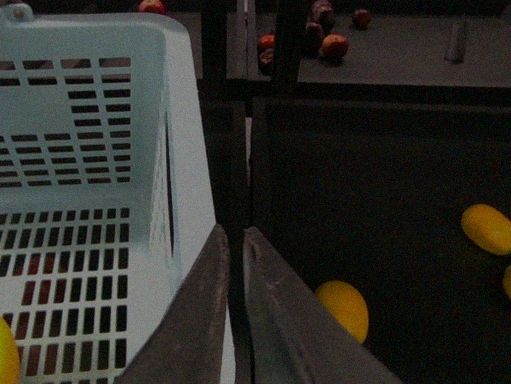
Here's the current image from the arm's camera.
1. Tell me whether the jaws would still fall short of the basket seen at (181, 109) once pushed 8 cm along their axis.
Yes.
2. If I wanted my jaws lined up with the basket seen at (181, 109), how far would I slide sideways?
2.1 cm left.
